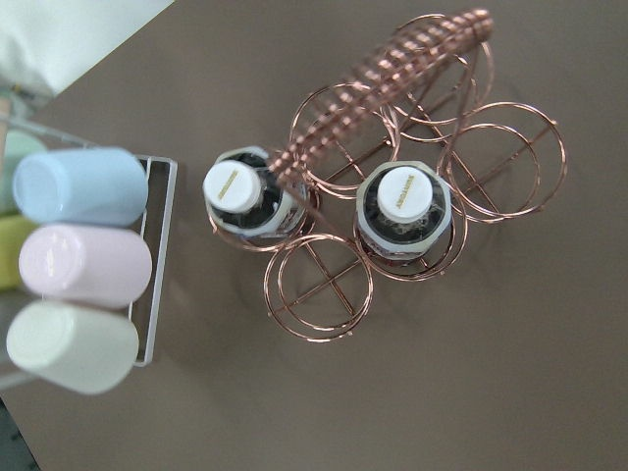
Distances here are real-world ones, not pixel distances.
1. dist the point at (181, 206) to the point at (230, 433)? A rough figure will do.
Approx. 25 cm
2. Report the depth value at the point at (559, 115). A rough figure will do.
Approx. 44 cm
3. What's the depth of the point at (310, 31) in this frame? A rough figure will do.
Approx. 48 cm
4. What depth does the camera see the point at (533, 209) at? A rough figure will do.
Approx. 44 cm
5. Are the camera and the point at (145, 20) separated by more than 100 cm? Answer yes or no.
No
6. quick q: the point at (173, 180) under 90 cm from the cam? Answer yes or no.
Yes
